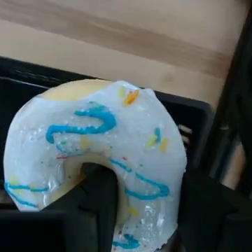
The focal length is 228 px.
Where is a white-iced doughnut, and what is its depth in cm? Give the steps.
Position in the image: (102, 144)
Endpoints: (5, 149), (182, 175)
Span in the image = √((182 − 5)² + (175 − 149)²) = 179 px
Real span ≈ 6.9 cm
Distance = focal length × real span / span in the image = 228 × 6.9 / 179 = 8.8 cm
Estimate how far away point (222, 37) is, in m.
0.194
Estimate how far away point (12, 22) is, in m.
0.153
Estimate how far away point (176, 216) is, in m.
0.088
